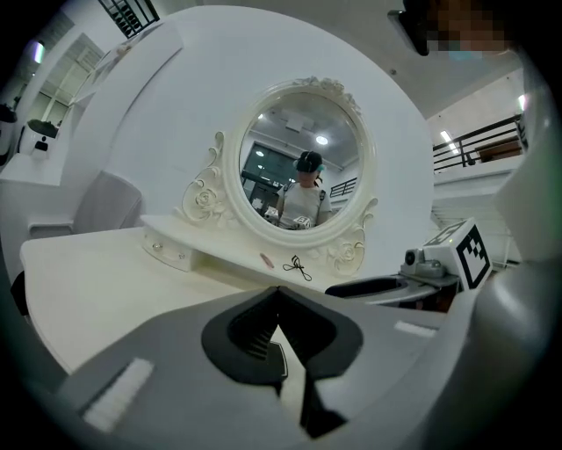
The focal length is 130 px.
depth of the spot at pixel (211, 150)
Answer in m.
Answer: 0.373 meters
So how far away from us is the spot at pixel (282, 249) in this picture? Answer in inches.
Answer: 16.2 inches
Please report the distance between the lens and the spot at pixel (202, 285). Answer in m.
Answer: 0.273 meters
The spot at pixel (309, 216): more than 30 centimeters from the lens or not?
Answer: yes
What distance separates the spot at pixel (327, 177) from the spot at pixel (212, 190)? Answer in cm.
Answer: 40.0 centimeters
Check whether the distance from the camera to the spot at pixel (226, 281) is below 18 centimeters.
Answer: no
